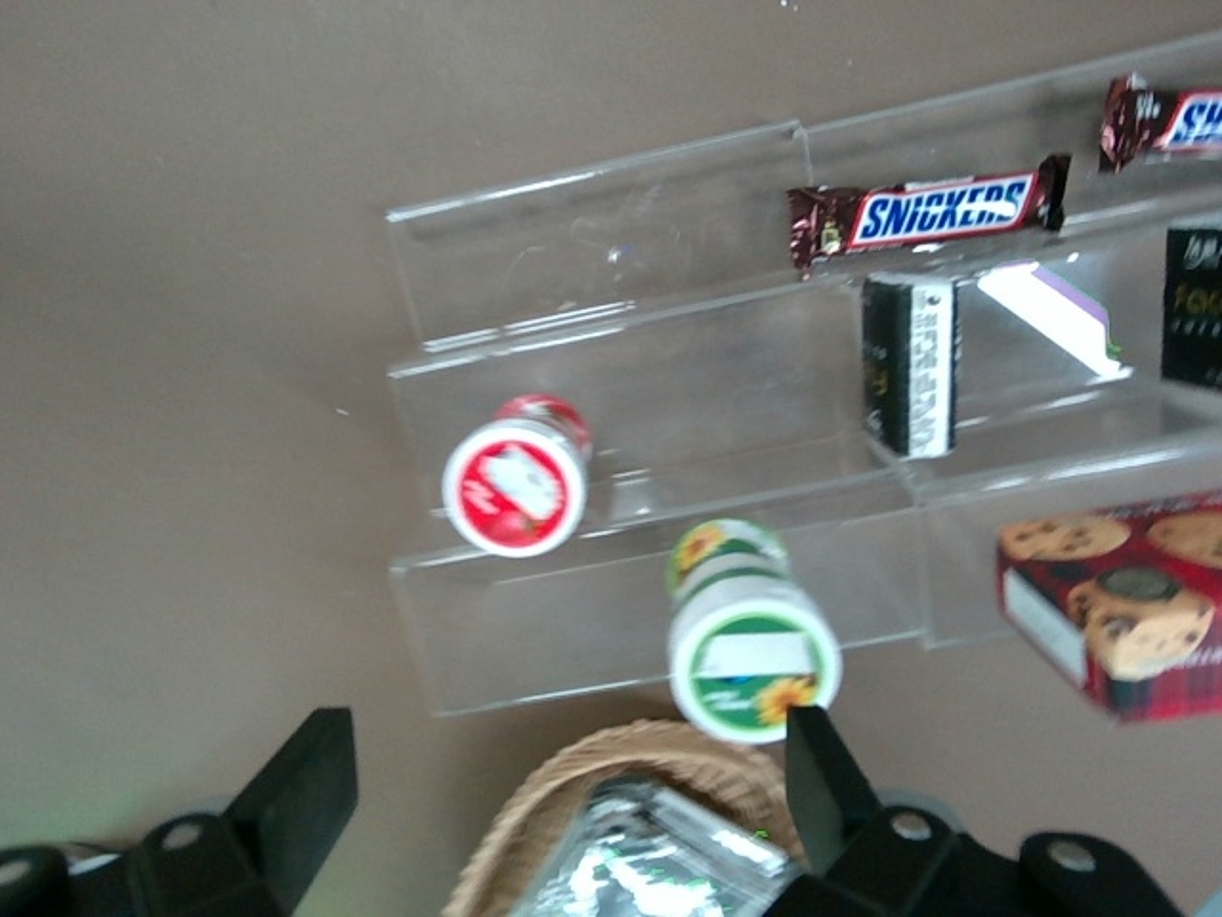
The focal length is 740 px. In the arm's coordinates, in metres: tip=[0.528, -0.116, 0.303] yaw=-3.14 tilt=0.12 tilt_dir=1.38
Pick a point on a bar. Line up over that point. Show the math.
Bar: pixel (930, 211)
Going straight down, the gripper lands at: (617, 423)
Error right in the picture ≈ 0.165 m
Error up in the picture ≈ 0.118 m
Picture right, in the arm's axes = (cos(yaw), sin(yaw)) = (cos(-3.14), sin(-3.14)) = (-1.000, -0.002)
Picture up, in the arm's axes = (-sin(yaw), cos(yaw)) = (0.002, -1.000)
Move = error right × picture right + error up × picture up = 0.165 × (-1.000, -0.002) + 0.118 × (0.002, -1.000) = (-0.165, -0.118) m
New position = tip + move = (0.528, -0.116) + (-0.165, -0.118) = (0.363, -0.234) m
Distance to move = √((-0.165)² + (-0.118)²) = 0.203 m
Lined up before the move (within 0.02 m)? 0.203 ≥ 0.02, so no
